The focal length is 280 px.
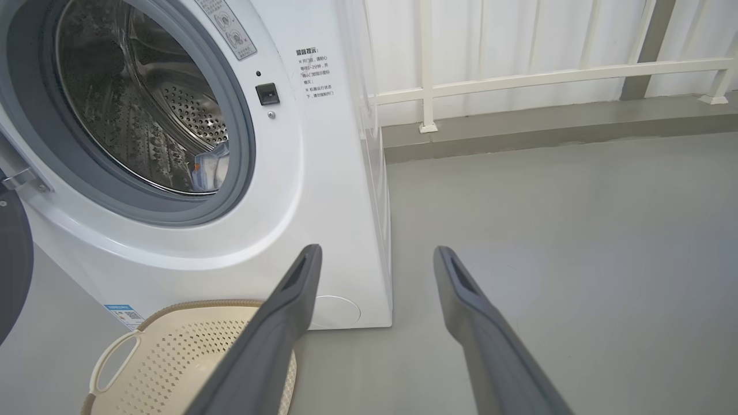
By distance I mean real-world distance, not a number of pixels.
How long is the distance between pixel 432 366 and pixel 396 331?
0.279ft

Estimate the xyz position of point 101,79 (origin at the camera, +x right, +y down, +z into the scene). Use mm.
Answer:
(-468, -221, 475)

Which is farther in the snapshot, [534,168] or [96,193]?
[534,168]

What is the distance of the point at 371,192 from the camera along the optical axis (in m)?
0.363

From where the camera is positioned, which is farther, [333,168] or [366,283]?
[366,283]

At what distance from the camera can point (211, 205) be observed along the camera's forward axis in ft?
1.315

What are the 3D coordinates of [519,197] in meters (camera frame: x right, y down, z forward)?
(0.421, -0.020, 0.794)

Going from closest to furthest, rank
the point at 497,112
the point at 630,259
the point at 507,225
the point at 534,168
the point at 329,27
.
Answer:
the point at 329,27
the point at 630,259
the point at 507,225
the point at 534,168
the point at 497,112

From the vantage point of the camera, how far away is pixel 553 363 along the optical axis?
426 millimetres

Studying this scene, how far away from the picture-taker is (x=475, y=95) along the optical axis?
1071mm

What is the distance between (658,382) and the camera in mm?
377

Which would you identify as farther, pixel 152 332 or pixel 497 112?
pixel 497 112

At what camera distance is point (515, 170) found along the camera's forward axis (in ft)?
3.022

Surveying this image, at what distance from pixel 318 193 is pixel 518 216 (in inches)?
23.07

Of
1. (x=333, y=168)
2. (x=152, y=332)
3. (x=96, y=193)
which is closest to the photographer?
(x=333, y=168)

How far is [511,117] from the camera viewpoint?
107.5 cm

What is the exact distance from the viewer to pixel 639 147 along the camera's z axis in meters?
0.907

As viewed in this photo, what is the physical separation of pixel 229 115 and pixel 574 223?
0.753m

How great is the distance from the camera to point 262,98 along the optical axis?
0.308m

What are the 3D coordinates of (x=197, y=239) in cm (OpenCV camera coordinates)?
(-26.7, 5.3, 43.8)

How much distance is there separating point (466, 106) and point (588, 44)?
1.377ft

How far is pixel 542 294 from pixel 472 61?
2.618 ft

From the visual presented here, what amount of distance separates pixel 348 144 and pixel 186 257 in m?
0.347
